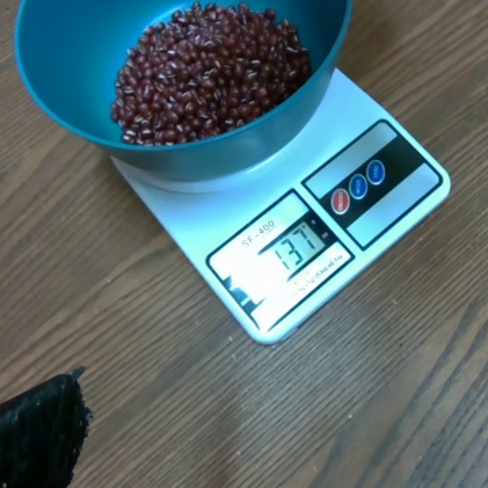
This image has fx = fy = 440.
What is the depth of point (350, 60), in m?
0.318
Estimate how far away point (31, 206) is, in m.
0.298
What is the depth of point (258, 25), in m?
0.270
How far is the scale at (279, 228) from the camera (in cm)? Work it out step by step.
Actual size ≈ 15.2 cm
Edges: (188, 258), (378, 103)
Size in the image = √((378 - 188)² + (258 - 103)²) = 245 px
Distance = focal length × actual size / size in the image = 440 × 15.2 / 245 = 27.3 cm
